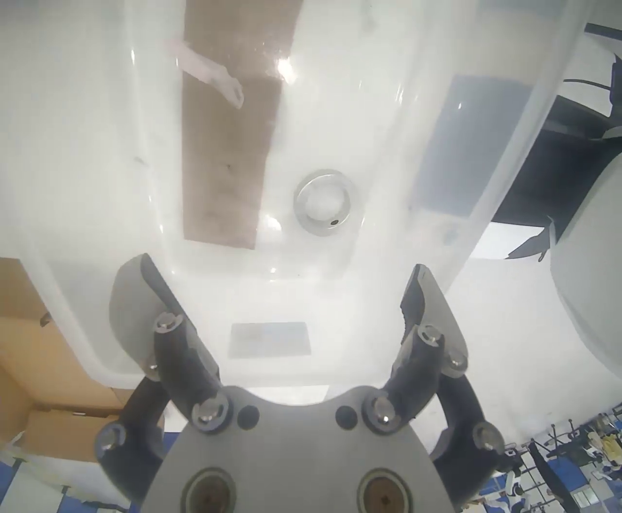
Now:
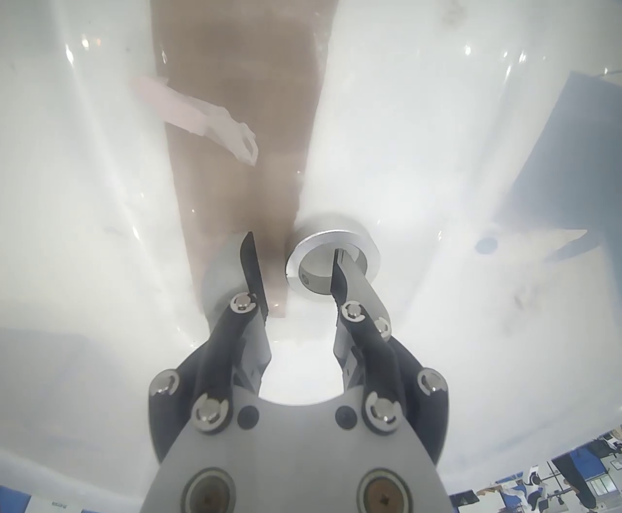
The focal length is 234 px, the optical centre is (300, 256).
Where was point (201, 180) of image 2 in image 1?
[202, 118]
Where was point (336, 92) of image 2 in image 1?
[299, 63]
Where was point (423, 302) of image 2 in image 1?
[368, 242]
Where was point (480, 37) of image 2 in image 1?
[391, 34]
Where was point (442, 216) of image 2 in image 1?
[376, 164]
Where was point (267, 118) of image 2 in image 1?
[253, 76]
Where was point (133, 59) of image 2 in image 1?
[168, 27]
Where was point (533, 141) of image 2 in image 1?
[435, 109]
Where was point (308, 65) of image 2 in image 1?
[281, 44]
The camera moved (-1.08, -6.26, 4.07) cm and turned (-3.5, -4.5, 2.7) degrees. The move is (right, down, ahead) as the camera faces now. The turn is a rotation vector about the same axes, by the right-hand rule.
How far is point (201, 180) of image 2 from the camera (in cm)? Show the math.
In image 1: (202, 118)
Lens distortion: small
Corrected for the turn = (202, 118) rotated by (3.5, 4.5, -2.7) degrees = (213, 107)
Shift in y = 107 - 180 = -73 px
Pixels from centre = 107 - 256 = -149 px
Depth = (focal length * move down - pixels from centre * move ahead) / shift = (234 * (-6.26) - (-149) * 4.07) / (-73) = (-1464.84 - (-606.43)) / (-73) = -858.41 / (-73) = 11.8 cm
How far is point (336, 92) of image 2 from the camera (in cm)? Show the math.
In image 1: (299, 63)
Lens distortion: too large to triangulate
Estimated depth ~ 9.3 cm
